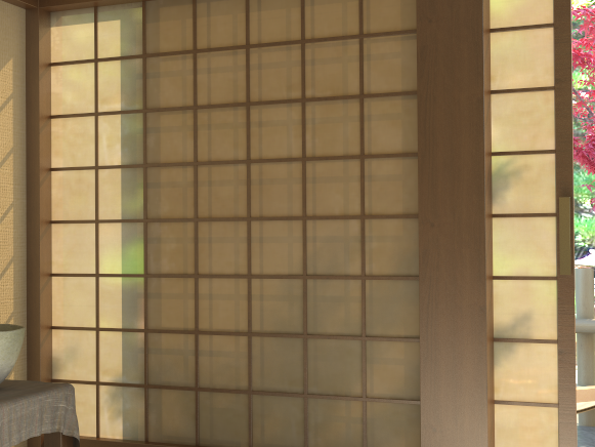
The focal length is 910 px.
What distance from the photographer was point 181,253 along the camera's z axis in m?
4.05

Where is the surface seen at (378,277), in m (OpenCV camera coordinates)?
(0.33, 0.22, 3.74)

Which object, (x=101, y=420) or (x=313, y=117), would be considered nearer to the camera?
(x=313, y=117)

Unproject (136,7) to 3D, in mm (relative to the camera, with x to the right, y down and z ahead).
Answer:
(-737, -988, 4140)

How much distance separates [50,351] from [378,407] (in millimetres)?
1596

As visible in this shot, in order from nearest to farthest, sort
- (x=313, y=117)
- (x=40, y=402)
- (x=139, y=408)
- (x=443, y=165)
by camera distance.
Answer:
(x=40, y=402)
(x=443, y=165)
(x=313, y=117)
(x=139, y=408)

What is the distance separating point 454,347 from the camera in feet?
11.6

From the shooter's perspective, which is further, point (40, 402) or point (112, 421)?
point (112, 421)

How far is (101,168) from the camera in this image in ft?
13.7

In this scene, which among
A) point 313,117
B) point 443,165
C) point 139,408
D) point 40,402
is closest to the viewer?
point 40,402

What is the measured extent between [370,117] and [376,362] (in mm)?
1008

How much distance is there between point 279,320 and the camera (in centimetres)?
389

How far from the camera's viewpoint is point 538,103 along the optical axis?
12.0ft

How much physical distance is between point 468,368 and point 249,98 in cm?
146

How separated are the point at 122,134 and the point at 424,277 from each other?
1553 mm

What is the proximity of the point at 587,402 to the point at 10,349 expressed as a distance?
2.73 metres

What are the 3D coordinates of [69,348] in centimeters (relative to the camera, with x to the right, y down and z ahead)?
(-108, 59, 424)

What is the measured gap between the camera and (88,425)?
4.20 meters

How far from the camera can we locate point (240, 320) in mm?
3949

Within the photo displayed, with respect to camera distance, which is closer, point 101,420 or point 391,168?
point 391,168

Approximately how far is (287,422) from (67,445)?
3.13ft

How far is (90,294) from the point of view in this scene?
4.21 m

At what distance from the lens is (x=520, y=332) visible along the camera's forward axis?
3.66 m
